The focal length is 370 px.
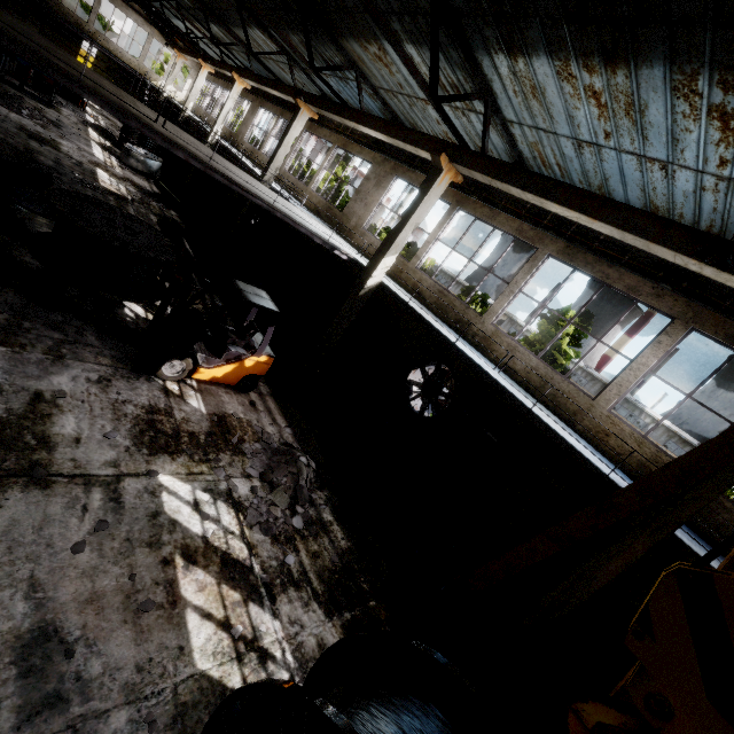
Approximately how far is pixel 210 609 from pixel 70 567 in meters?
1.72

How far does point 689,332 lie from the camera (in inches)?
336

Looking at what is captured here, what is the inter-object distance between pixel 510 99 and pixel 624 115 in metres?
3.05

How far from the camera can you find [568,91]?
7.58 metres

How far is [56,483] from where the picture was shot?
492 centimetres

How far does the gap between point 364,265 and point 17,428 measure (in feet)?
31.8

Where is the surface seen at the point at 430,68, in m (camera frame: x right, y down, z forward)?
(1.46, -6.84, 8.40)

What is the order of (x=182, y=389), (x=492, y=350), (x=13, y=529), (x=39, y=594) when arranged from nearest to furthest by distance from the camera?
(x=39, y=594) < (x=13, y=529) < (x=182, y=389) < (x=492, y=350)

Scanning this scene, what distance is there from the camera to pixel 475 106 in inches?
417

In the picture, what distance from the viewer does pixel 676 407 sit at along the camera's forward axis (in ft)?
27.6

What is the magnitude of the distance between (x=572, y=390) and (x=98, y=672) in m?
10.5

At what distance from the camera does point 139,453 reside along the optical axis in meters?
6.07

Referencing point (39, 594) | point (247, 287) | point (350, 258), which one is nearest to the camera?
point (39, 594)

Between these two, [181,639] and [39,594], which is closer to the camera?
[39,594]

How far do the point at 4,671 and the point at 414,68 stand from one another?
449 inches

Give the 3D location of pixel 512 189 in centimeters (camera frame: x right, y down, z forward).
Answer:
(355, -433, 897)

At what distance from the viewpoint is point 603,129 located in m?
7.85

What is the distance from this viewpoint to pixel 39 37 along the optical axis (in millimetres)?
8820

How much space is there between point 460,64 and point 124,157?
2024cm

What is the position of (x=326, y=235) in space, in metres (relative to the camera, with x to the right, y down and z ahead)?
(-1.42, -4.59, 12.82)

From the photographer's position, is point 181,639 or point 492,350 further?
point 492,350

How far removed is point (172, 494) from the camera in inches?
229

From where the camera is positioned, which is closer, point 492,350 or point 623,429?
point 623,429
